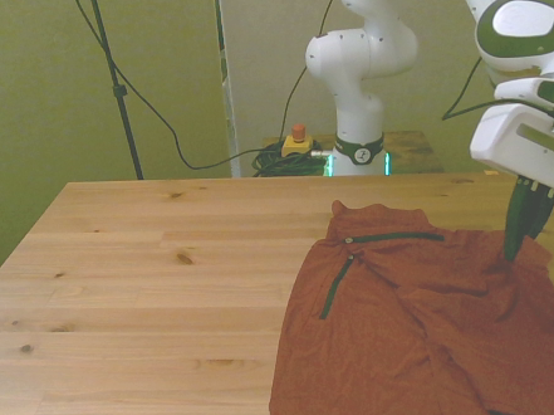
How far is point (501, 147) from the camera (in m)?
0.56
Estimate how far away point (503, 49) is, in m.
0.60
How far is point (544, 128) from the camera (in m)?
0.57
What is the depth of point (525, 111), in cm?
55.3
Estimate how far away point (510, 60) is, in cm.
60.6
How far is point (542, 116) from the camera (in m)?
0.56
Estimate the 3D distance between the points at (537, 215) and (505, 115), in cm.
13.4
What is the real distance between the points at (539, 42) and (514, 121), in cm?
10.3
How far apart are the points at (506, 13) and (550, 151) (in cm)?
17.6
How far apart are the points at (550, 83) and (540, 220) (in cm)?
16.2
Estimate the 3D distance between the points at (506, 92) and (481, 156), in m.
0.08
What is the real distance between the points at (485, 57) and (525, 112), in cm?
11.5
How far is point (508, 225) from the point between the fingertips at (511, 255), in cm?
3.8
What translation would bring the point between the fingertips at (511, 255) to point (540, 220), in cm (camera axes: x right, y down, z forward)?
3.0, -4.4, -1.1
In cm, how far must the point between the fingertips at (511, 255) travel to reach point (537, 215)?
5.7
